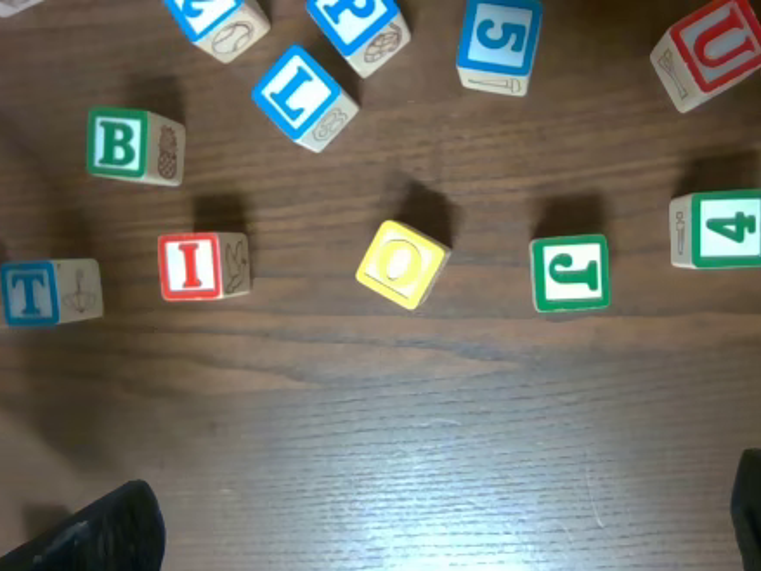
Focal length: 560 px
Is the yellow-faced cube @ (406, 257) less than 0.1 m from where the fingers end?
Nope
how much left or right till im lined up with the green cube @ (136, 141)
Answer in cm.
Best guess: 13.2 cm left.
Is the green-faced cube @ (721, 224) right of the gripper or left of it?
Right for the green-faced cube @ (721, 224).
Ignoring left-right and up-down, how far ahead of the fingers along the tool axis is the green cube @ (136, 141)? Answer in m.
The green cube @ (136, 141) is 0.184 m ahead.
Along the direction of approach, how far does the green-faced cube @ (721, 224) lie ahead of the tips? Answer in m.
0.141 m from the fingertips.
